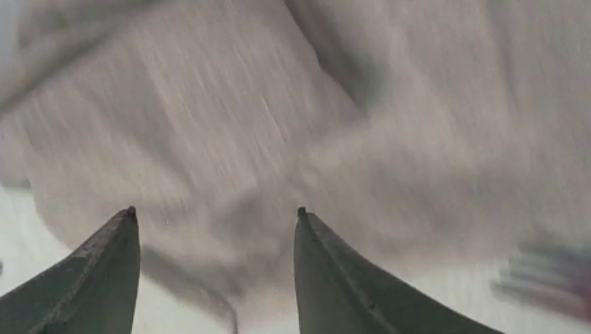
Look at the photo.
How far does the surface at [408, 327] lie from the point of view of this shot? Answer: 8.0 cm
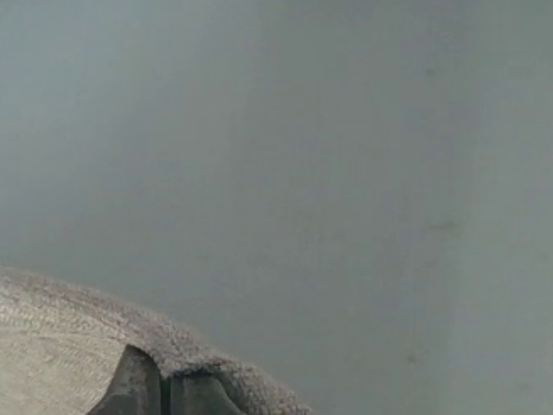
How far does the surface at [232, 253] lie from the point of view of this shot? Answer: 44.6 cm
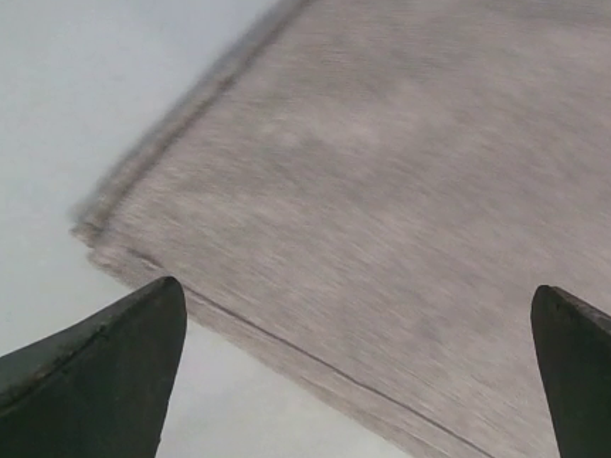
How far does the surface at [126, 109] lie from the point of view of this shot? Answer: 19.4 cm
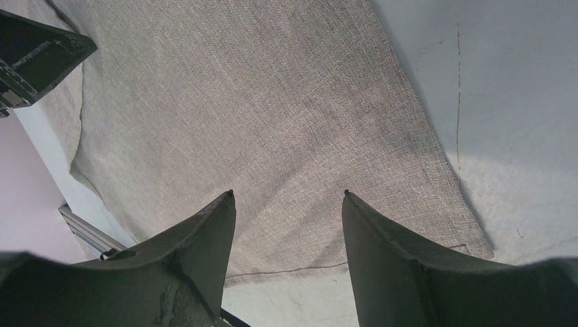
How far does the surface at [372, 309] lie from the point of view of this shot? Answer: 9.6 cm
